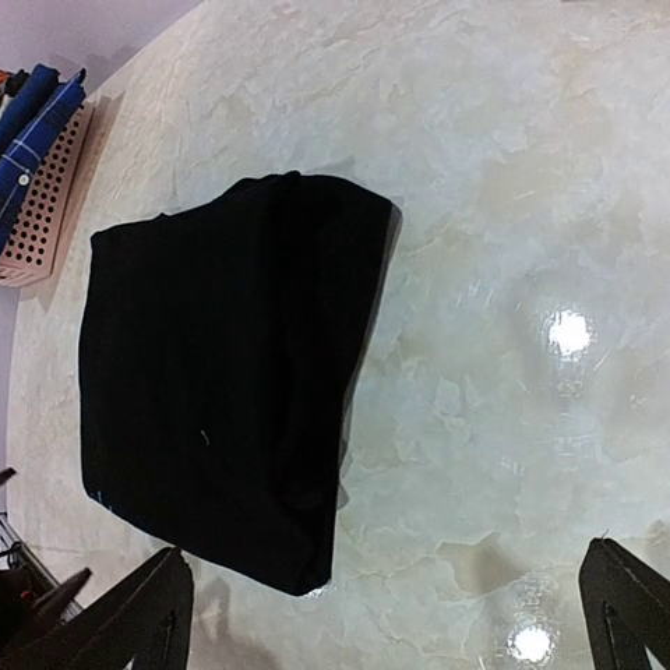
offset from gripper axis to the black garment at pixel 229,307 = 0.08 meters to the left, 0.00 meters up
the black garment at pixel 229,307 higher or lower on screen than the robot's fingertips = higher
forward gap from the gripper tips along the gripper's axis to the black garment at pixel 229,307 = 0.15 meters
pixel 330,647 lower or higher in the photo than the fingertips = lower
